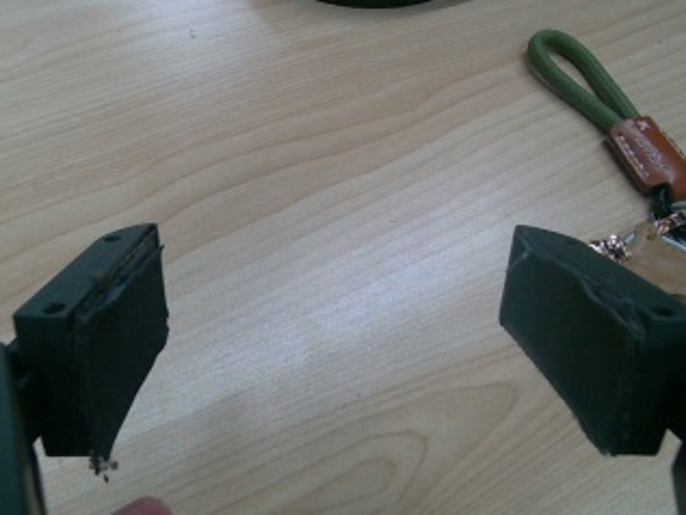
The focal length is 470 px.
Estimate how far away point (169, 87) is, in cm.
21.5
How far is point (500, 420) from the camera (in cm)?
15.8
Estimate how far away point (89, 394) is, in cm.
7.3
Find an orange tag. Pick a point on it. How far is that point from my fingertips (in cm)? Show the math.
Where the fingertips would meet: pixel (326, 239), depth ≈ 10.8 cm
Orange tag: pixel (656, 165), depth ≈ 19.6 cm
Ahead = object depth − fingertip depth = 19.6 − 10.8 = 8.8 cm
Right of the fingertips ≈ 14.3 cm
Down from the fingertips ≈ -3.5 cm
Total distance = √(ahead² + right² + down²) = √(8.8² + 14.3² + (-3.5)²) = 17.2 cm
